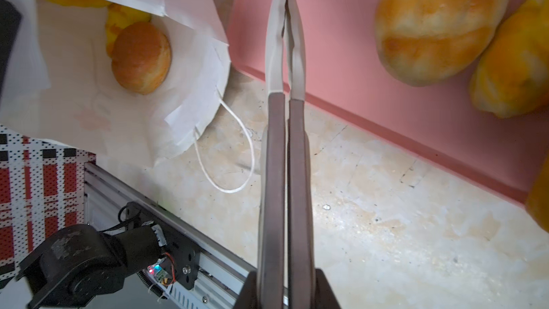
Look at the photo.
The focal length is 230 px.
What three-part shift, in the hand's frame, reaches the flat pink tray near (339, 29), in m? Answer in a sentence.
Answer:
The displacement from the fingertips to the flat pink tray near (339, 29) in the end-effector frame is 0.057m to the right, 0.092m up and 0.177m forward.
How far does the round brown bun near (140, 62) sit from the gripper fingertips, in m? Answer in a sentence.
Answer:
The distance separating the round brown bun near (140, 62) from the fingertips is 0.323m.
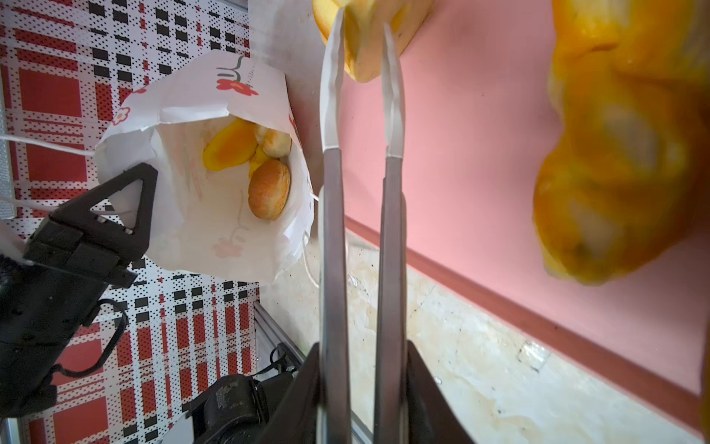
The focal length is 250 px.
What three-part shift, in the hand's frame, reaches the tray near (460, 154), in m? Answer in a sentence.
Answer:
The displacement from the fingertips to the tray near (460, 154) in the end-effector frame is 0.073m to the right, 0.046m up and 0.111m forward.
